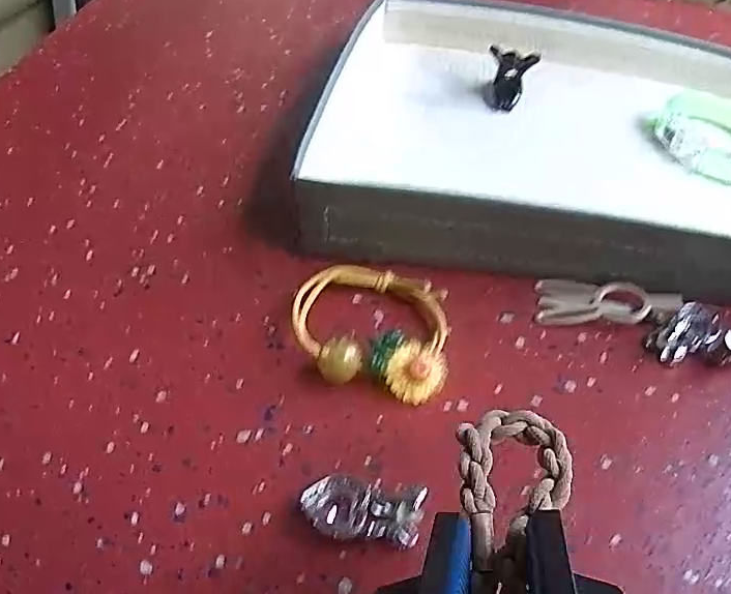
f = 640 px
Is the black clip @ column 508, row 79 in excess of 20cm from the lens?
Yes.
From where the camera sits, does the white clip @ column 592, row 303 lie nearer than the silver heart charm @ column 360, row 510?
No.
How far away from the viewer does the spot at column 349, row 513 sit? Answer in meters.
0.169
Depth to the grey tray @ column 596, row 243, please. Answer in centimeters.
22.1
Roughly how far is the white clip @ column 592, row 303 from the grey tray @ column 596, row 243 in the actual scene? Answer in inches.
0.9
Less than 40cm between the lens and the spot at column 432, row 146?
Yes.
